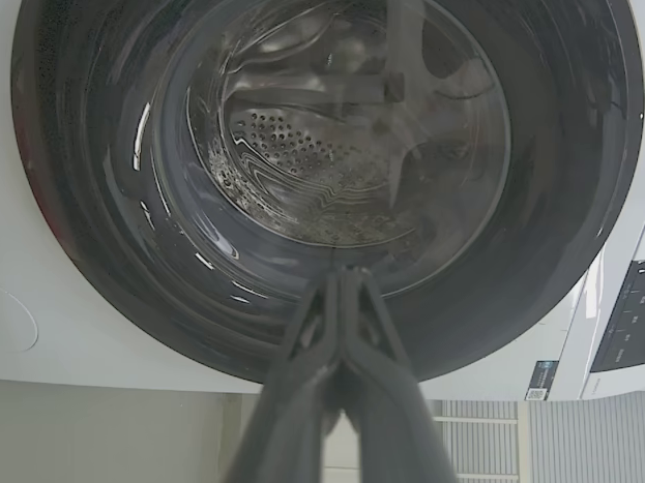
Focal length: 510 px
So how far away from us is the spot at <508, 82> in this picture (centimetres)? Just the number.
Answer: 39.0
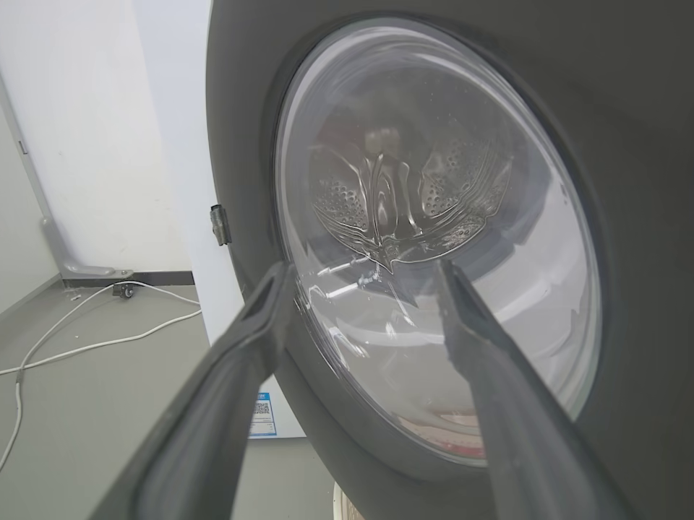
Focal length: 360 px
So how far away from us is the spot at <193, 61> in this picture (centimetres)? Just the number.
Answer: 37.2
